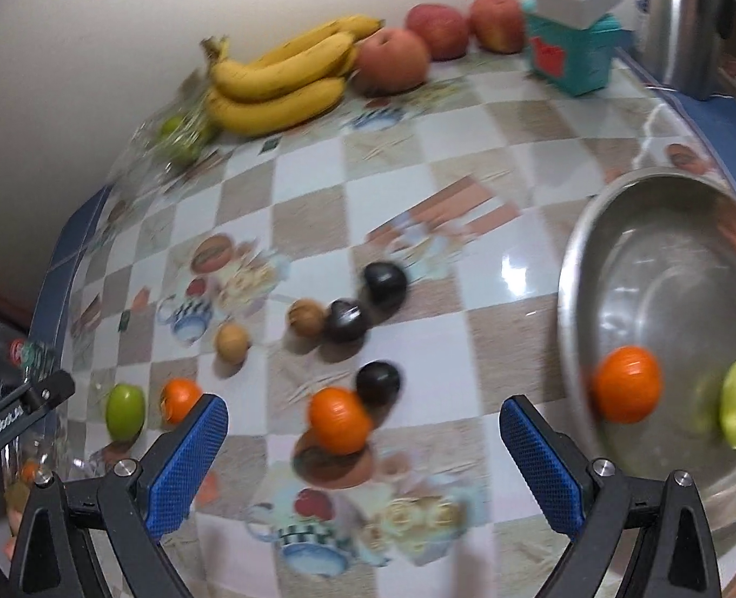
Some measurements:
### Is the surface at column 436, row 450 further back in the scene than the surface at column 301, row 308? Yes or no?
No

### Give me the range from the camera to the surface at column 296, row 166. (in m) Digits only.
0.277

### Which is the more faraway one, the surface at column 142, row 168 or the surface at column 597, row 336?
surface at column 142, row 168

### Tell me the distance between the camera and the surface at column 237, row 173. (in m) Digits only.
0.304

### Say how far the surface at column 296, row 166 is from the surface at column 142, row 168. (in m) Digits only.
0.261

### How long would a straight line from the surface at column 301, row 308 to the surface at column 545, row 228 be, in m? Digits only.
0.163

